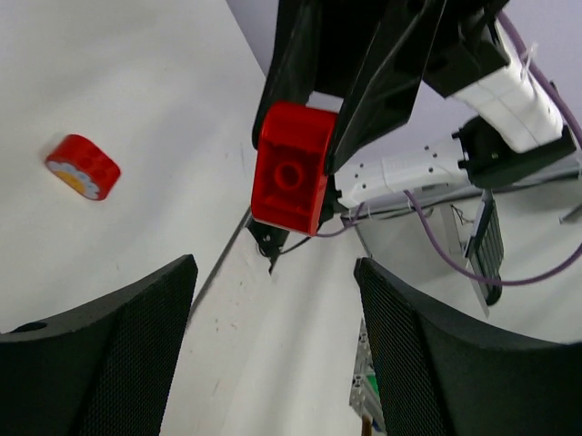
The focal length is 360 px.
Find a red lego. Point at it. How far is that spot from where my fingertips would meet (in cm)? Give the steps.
Where the fingertips would meet: pixel (275, 262), depth: about 14.9 cm
Red lego: pixel (77, 161), depth: about 33.1 cm
Forward = object depth - fingertip depth = 33.1 - 14.9 = 18.2 cm
Right of the fingertips: about -19.3 cm
Down from the fingertips: about -7.3 cm
Distance = sqrt(forward^2 + right^2 + down^2) = sqrt(18.2^2 + (-19.3)^2 + (-7.3)^2) = 27.5 cm
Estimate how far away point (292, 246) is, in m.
0.73
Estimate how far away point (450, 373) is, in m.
0.07
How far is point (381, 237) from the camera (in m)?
1.18
